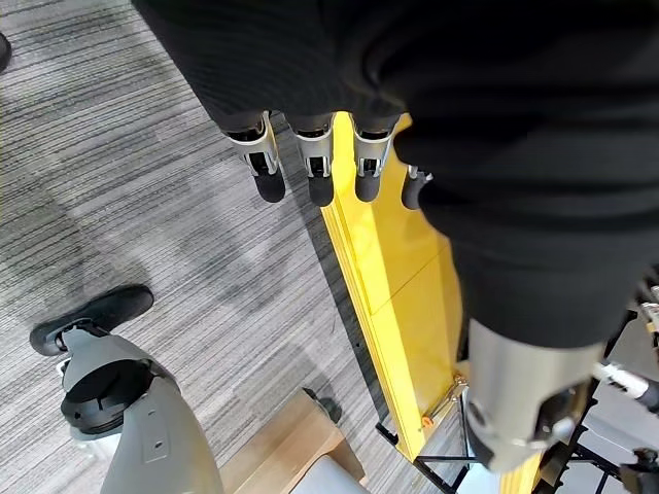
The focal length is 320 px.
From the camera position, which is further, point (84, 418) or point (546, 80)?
point (84, 418)

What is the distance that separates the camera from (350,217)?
2.219ft

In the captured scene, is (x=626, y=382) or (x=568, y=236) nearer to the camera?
(x=568, y=236)

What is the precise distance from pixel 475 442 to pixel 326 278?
35.37 inches

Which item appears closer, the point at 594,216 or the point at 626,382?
the point at 594,216

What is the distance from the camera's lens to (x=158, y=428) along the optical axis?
0.283 meters

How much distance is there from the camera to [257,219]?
2.547 feet

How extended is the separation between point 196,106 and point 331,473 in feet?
3.005

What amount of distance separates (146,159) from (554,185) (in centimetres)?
69.7

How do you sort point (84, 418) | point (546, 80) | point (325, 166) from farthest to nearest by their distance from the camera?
point (84, 418) → point (325, 166) → point (546, 80)

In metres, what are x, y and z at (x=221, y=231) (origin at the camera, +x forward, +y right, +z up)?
(0.724, -0.256, 0.079)

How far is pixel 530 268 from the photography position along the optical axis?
5.5 cm

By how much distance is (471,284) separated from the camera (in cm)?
6.8

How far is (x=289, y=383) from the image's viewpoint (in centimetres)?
99.5

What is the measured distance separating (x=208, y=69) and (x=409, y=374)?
42.67 inches

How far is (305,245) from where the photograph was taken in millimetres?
892

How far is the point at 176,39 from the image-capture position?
2.62 inches

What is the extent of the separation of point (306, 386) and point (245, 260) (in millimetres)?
502

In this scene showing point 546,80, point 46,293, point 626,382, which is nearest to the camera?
point 546,80

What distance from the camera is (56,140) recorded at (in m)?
0.516

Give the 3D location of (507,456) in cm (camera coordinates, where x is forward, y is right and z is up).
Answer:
(8.2, 4.3, -4.8)

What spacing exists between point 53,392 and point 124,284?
22.9 centimetres

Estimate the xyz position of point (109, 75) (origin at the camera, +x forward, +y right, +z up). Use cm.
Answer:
(53.8, -37.6, 31.8)
